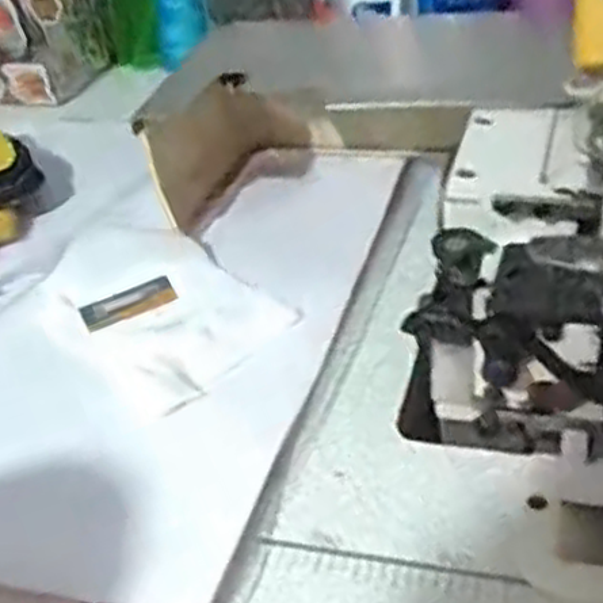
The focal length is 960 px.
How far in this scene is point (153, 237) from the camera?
0.51m

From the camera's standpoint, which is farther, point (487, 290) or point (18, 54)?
point (18, 54)

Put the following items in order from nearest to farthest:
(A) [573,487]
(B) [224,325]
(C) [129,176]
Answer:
(A) [573,487]
(B) [224,325]
(C) [129,176]

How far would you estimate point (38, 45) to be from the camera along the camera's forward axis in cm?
71.2

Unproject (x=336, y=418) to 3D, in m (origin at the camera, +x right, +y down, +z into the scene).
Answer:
(0.016, 0.052, 0.425)

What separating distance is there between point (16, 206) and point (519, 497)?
35.1 cm

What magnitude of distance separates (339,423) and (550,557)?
11.1 centimetres

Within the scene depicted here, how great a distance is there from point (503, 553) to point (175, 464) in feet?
0.47

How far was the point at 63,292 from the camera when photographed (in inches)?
19.95

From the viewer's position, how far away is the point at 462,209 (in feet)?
1.26

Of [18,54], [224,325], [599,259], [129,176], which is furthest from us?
[18,54]

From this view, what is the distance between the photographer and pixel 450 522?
0.37 meters

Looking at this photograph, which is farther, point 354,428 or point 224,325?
point 224,325

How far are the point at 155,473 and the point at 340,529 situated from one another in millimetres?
86

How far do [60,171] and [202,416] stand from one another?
0.27 m

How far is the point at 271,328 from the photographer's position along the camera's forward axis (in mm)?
477

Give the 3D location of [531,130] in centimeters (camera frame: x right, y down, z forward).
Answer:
(9.6, -7.1, 40.3)

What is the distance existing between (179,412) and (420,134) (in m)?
0.26

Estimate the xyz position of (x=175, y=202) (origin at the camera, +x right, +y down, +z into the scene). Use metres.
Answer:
(-0.073, -0.057, 0.561)

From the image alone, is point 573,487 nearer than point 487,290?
No

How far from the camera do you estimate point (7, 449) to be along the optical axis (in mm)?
426

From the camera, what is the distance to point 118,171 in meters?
0.62

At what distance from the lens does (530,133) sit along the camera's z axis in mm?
402
